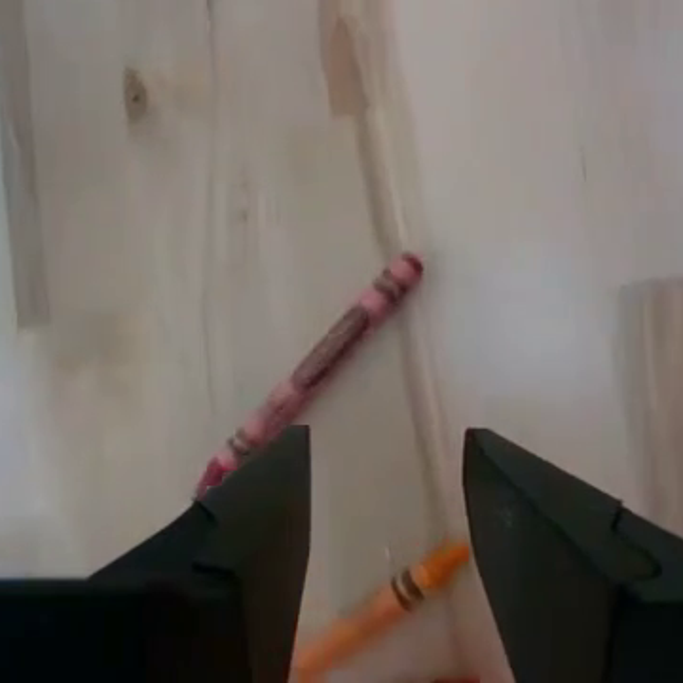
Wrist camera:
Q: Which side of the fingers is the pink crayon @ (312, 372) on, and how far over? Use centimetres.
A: 1.7 cm to the left
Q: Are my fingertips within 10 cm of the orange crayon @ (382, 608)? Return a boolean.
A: true
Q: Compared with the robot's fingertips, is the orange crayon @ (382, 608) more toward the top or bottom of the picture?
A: bottom
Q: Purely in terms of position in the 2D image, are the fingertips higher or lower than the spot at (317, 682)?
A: higher
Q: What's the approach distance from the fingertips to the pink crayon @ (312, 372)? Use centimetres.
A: 6.6 cm
